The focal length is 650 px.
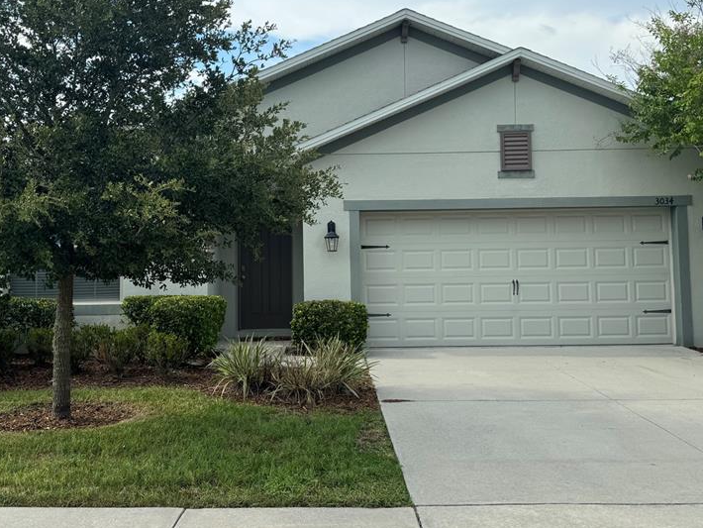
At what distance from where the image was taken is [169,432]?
5.99 meters

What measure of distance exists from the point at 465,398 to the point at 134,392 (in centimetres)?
389

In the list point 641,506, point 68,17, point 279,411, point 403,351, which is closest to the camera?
point 641,506

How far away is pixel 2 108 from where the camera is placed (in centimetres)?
572

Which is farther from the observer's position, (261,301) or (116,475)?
(261,301)

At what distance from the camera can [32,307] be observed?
398 inches

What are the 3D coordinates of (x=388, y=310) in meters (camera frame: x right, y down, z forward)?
(0.63, 0.79, 11.30)

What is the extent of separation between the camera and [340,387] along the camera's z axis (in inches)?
298

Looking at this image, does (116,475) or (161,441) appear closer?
(116,475)

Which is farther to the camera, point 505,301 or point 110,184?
point 505,301

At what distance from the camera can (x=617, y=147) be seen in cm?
1108

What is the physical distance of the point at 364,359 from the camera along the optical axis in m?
8.26

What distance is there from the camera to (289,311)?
12727 mm

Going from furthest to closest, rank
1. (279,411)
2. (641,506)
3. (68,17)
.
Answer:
(279,411), (68,17), (641,506)

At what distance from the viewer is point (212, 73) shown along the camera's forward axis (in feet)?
20.6

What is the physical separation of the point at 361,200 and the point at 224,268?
4.79 meters

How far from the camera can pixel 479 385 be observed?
8315mm

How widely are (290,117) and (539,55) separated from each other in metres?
5.28

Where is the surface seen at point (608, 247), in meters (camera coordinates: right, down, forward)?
(4.42, -0.30, 11.33)

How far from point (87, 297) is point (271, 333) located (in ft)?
11.2

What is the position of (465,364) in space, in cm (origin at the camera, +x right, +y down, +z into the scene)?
(169, 148, 982)

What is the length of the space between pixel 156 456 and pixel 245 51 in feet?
12.5

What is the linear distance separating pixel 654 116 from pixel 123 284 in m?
9.20
